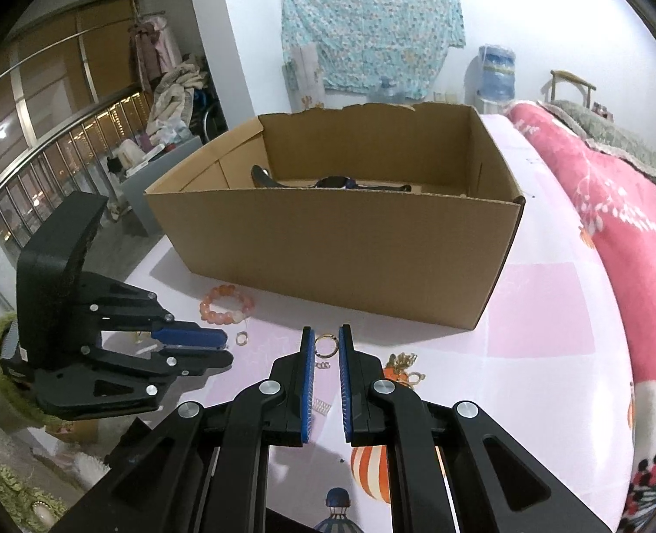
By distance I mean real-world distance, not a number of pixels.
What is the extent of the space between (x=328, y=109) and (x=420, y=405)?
33.5 centimetres

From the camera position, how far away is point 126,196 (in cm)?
117.4

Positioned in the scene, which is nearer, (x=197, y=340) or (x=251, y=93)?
(x=197, y=340)

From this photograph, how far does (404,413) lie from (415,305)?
12.0 cm

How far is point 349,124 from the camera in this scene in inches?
11.98

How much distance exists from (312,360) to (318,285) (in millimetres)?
106

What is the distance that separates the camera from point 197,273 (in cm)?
28.4

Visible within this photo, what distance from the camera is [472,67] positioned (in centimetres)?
130.2

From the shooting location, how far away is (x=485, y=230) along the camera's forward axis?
0.375ft

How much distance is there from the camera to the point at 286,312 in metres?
0.227

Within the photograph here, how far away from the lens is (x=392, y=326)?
0.648 ft

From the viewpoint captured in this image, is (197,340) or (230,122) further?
(230,122)

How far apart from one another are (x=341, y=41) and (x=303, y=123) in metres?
1.884

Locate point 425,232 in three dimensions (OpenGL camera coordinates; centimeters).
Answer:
(5.0, 1.7, -13.0)

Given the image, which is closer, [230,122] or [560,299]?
[560,299]

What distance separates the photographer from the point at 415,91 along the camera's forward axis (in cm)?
159.3

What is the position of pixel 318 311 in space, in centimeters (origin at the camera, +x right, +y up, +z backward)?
(-0.8, -3.7, -22.1)

